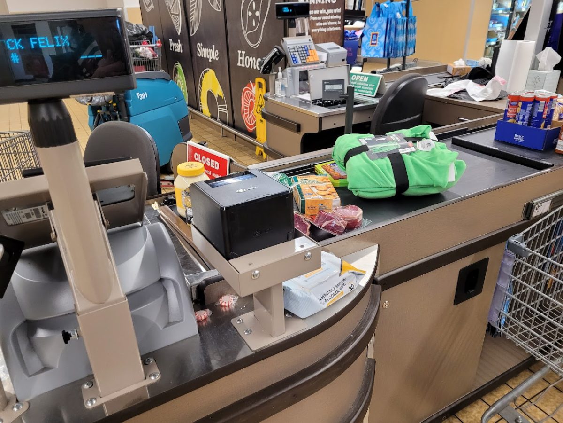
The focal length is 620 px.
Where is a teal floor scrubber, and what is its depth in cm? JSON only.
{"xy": [147, 111], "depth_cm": 391.7}
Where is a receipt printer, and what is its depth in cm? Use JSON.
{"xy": [242, 212], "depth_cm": 115.2}
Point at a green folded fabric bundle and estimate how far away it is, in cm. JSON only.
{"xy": [415, 166], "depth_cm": 159.1}
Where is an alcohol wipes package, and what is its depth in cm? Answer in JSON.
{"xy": [320, 286], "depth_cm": 129.8}
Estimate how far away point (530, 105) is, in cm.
186.7
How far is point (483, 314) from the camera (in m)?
1.890
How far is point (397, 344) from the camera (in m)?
1.702
